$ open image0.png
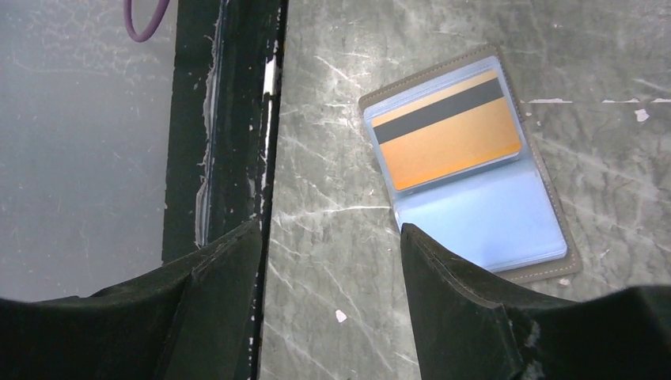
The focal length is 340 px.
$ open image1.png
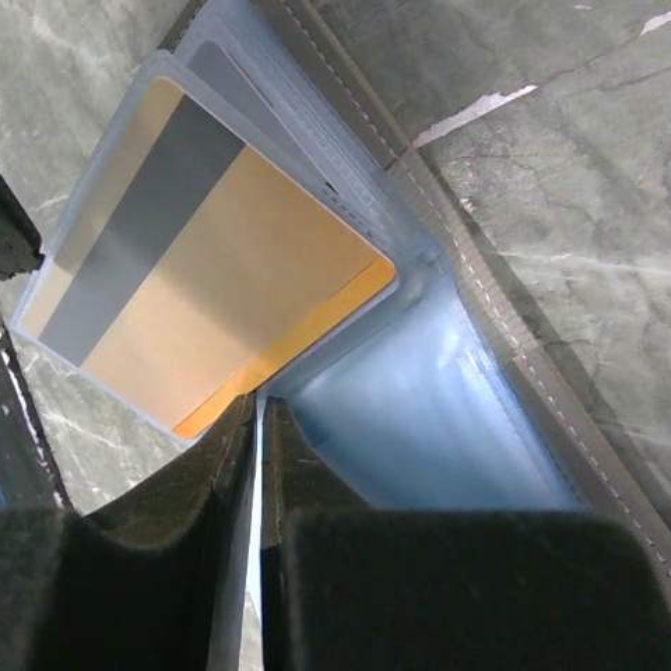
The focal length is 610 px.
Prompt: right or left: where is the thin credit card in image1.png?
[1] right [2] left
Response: 2

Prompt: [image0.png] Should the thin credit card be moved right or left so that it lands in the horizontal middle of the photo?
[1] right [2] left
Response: 2

